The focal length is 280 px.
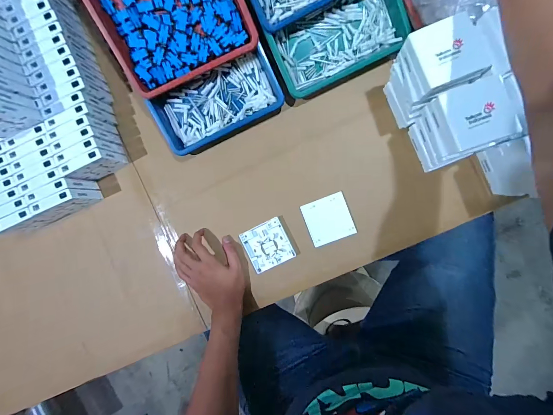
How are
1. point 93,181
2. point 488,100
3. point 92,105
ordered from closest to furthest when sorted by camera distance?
point 488,100
point 92,105
point 93,181

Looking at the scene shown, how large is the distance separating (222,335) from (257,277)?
0.423ft

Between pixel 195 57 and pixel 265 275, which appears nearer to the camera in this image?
pixel 195 57

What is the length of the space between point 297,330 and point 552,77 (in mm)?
553

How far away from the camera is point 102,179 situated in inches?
23.32

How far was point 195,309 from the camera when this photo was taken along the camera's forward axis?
57.8 centimetres

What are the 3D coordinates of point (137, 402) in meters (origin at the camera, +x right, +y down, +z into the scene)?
(-0.728, 1.019, 1.466)

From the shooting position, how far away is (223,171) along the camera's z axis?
23.21 inches

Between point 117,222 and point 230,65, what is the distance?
402 millimetres

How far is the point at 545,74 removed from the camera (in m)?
0.267

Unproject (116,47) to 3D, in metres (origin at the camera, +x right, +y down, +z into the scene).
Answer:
(-0.273, -0.272, 0.479)

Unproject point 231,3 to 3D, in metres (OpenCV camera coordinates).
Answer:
(-0.077, -0.350, 0.482)

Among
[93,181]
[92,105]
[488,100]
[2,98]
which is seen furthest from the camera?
[93,181]

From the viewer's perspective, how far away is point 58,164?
1.678 ft

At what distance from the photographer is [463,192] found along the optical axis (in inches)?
21.12

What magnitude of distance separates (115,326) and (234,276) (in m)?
0.310

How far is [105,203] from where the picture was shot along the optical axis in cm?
59.5

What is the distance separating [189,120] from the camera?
0.557 meters

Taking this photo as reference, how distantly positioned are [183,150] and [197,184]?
7.4 cm

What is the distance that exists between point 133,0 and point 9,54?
0.239 m

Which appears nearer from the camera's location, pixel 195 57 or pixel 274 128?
pixel 195 57

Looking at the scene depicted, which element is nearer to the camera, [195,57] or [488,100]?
[488,100]

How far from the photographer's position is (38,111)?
505mm
